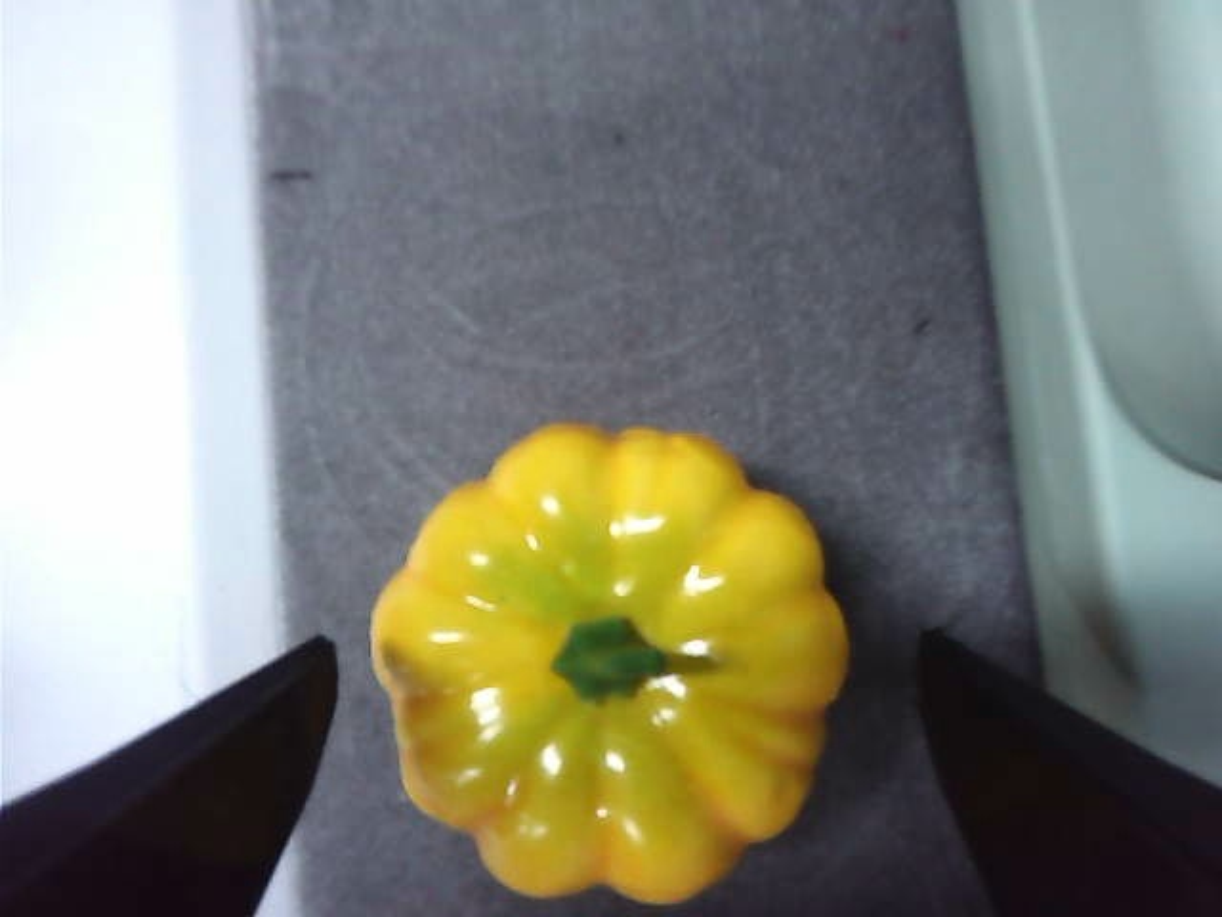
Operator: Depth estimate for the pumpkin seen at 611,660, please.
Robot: The depth is 5.1 in.
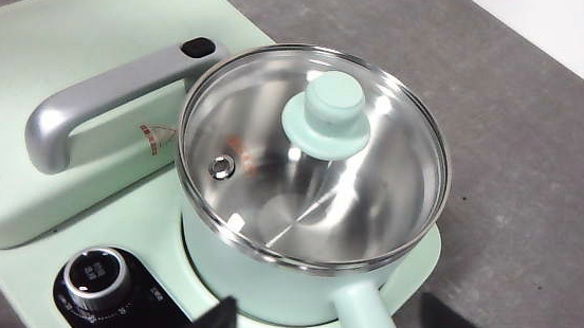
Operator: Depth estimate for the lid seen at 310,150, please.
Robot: The depth is 9.8 in.
